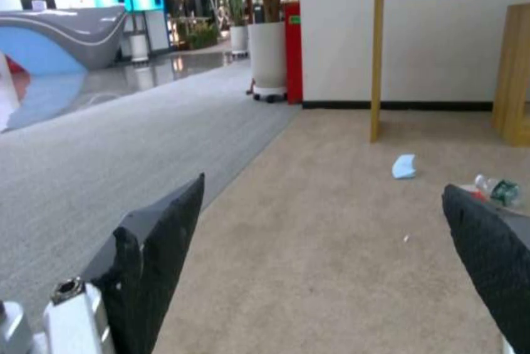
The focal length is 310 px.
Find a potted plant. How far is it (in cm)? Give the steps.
Location: (268, 43)
Edges: (249, 33), (284, 33)
Span in the image = 284 - 249 = 35 px
Actual span ≈ 28.1 cm
Distance from the camera = focal length × actual span / span in the image = 310 × 28.1 / 35 = 248.9 cm
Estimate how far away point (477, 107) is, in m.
1.958
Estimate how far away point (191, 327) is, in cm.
68.3
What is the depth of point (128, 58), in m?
6.462
